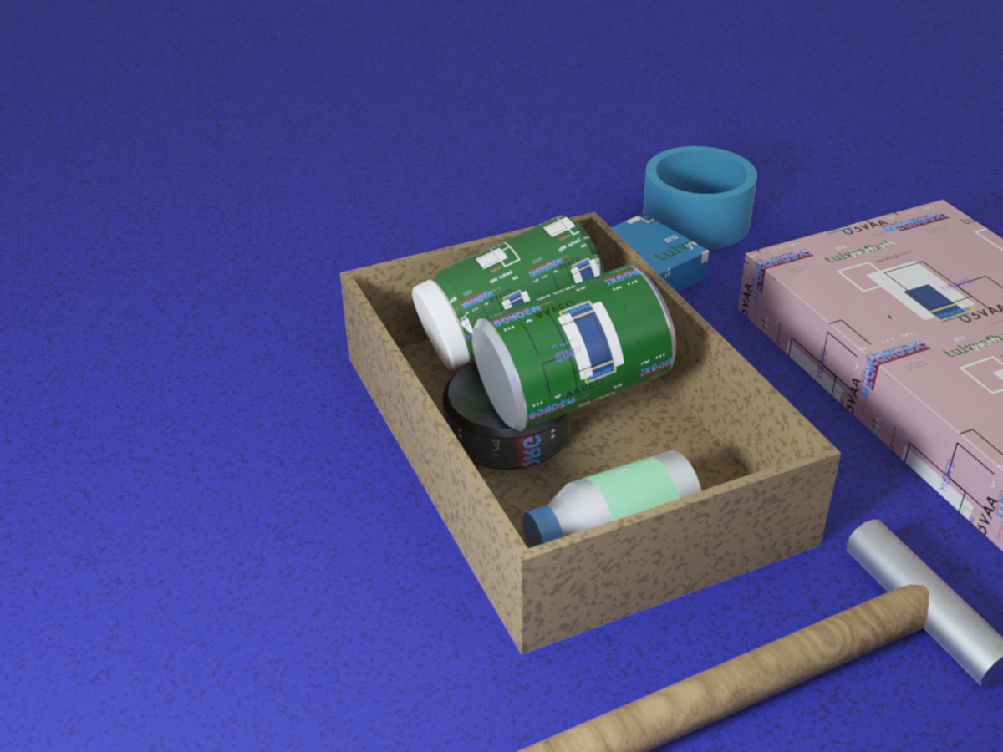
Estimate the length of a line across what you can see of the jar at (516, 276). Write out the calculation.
Real span ≈ 12.7 cm
Edges: (428, 335), (585, 232)
Span in pixels = sqrt((585 - 428)^2 + (335 - 232)^2) = 188 px
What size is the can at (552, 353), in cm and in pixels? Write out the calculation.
Real span ≈ 12.3 cm
Edges: (483, 381), (667, 308)
Span in pixels = sqrt((667 - 483)^2 + (381 - 308)^2) = 198 px
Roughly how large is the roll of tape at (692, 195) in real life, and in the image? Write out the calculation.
Real span ≈ 8.9 cm
Edges: (645, 189), (752, 204)
Span in pixels = sqrt((752 - 645)^2 + (204 - 189)^2) = 108 px
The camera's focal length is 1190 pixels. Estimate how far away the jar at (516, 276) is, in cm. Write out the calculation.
Depth = focal length * real span / span in pixels = 1190 * 12.7 / 188 = 80.4 cm
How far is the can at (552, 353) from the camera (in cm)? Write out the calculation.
Depth = focal length * real span / span in pixels = 1190 * 12.3 / 198 = 73.9 cm
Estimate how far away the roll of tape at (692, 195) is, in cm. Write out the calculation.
Depth = focal length * real span / span in pixels = 1190 * 8.9 / 108 = 98.1 cm
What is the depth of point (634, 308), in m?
0.725
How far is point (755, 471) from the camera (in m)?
0.762
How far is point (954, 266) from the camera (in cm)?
87.5
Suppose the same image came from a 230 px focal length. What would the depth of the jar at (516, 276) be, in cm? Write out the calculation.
Depth = focal length * real span / span in pixels = 230 * 12.7 / 188 = 15.5 cm
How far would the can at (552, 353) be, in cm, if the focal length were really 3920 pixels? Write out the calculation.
Depth = focal length * real span / span in pixels = 3920 * 12.3 / 198 = 243.5 cm
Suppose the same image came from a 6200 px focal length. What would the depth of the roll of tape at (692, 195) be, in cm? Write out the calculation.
Depth = focal length * real span / span in pixels = 6200 * 8.9 / 108 = 510.9 cm
